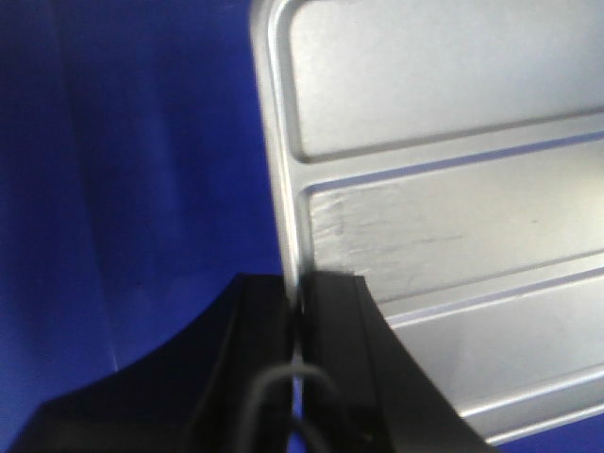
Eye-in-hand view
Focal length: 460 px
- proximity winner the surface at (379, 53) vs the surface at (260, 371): the surface at (260, 371)
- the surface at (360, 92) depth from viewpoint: 5 inches
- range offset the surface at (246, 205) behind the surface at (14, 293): 2 inches
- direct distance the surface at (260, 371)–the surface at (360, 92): 3 inches
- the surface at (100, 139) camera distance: 10 inches
